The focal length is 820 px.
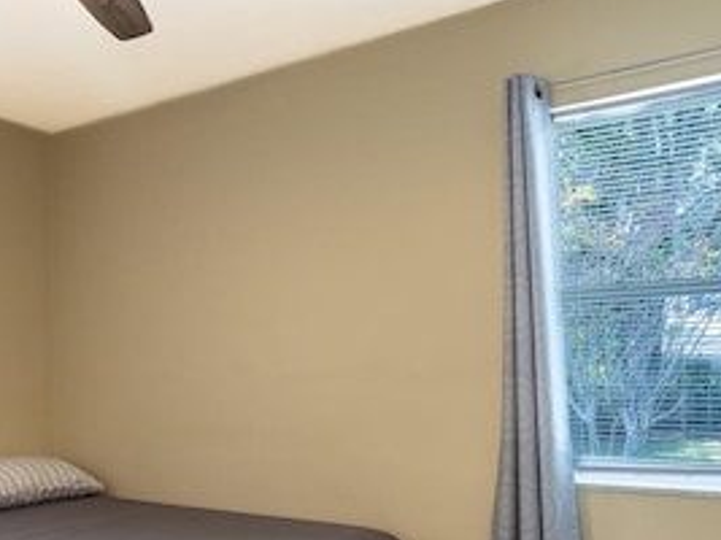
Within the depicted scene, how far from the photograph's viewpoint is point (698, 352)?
2705 mm

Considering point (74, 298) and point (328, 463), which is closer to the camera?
point (328, 463)

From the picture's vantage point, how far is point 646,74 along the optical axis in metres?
2.80

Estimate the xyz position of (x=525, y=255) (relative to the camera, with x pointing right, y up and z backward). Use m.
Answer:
(0.51, 0.03, -2.77)

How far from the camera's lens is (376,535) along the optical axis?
2849 mm

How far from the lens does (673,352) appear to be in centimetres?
274

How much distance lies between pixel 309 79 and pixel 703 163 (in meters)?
1.47

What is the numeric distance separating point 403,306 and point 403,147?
585mm

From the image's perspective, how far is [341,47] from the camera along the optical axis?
10.9ft

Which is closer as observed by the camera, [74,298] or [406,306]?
[406,306]

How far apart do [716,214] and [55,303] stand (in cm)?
294

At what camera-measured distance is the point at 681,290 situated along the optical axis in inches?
107

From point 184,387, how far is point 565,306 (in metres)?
1.66

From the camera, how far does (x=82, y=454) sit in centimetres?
381

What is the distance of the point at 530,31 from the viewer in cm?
299

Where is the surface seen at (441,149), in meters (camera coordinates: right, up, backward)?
(0.27, 0.41, -3.09)

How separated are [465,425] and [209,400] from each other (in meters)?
1.18

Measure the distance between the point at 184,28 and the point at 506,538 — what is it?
2103mm

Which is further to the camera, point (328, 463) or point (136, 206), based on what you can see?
point (136, 206)

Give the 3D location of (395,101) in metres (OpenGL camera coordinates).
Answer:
(0.11, 0.60, -3.20)

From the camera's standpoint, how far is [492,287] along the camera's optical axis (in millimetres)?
2921
